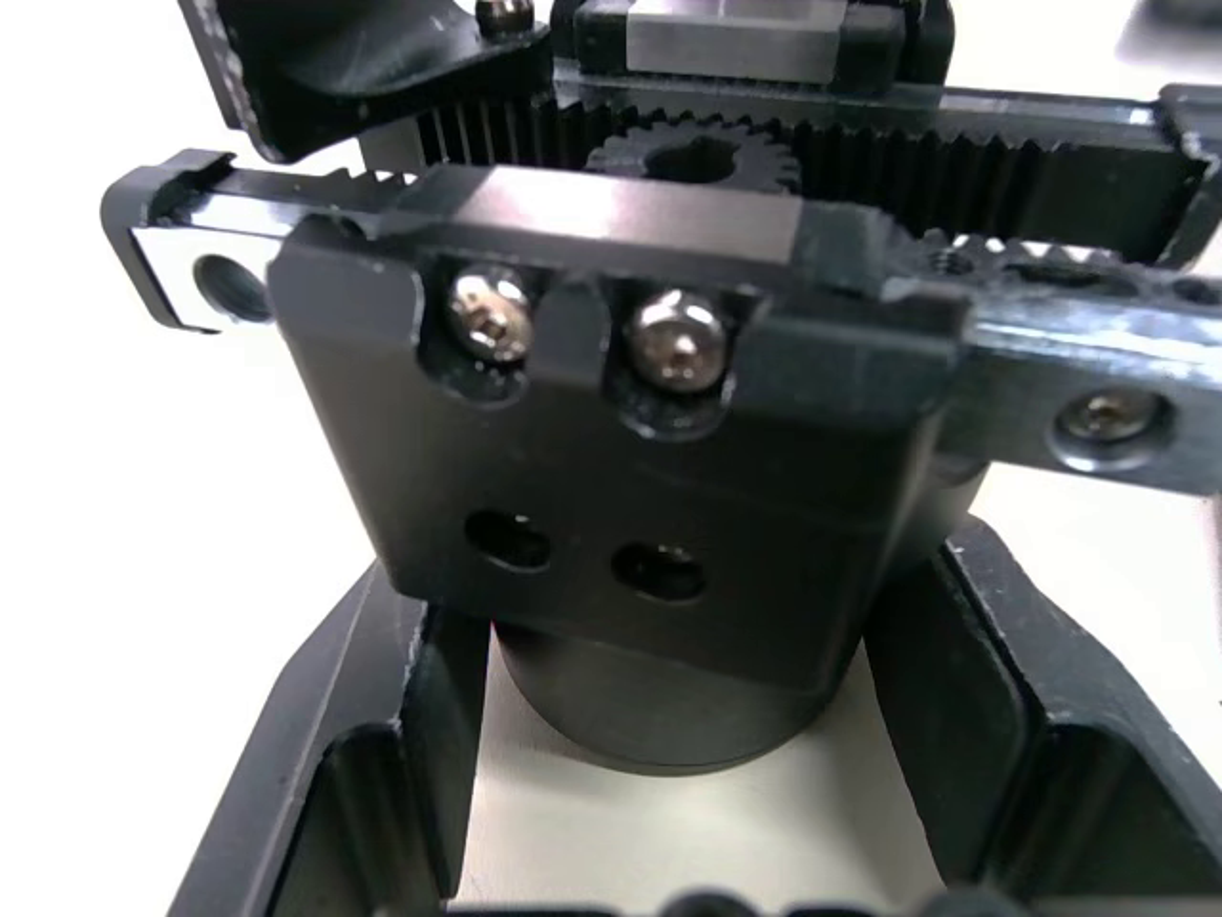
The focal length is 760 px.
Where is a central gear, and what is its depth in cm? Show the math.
Location: (715, 153)
Edge pixels: (606, 142), (798, 163)
Span in pixels = sqrt((798 - 606)^2 + (163 - 142)^2) = 193 px
True span ≈ 1.6 cm
Distance = focal length * true span / span in pixels = 760 * 1.6 / 193 = 6.3 cm
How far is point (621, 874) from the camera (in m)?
0.080
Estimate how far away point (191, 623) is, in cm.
10.1
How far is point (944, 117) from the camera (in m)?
0.063
